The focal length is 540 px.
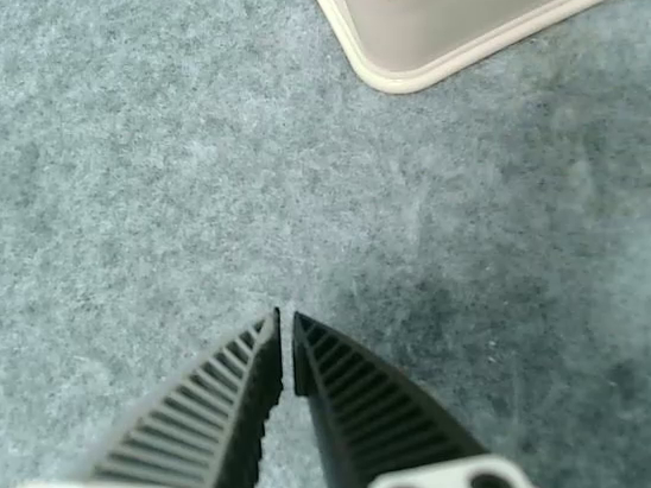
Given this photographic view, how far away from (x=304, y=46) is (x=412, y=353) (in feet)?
0.309

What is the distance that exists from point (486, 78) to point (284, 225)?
0.068 m

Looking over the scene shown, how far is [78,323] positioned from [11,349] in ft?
0.072

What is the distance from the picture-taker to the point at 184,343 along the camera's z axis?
0.488ft

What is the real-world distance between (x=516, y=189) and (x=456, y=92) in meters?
0.031

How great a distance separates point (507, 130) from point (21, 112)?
0.498 ft

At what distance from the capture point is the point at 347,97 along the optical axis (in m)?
0.154

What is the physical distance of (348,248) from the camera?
0.145m

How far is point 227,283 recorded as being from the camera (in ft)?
0.493

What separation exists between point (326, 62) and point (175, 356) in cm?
9.5

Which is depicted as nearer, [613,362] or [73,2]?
[613,362]

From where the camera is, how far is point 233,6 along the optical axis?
0.169 m

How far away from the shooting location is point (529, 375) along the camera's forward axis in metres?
0.134

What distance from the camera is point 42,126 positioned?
0.566ft

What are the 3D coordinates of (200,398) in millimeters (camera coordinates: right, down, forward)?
(-22, 27, 94)

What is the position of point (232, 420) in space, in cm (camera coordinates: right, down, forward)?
(-1.5, 2.9, 8.8)

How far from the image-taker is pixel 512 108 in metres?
0.144

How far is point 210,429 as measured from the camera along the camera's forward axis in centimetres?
8.7

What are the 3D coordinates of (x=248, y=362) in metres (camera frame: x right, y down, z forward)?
(-0.015, 0.023, 0.104)
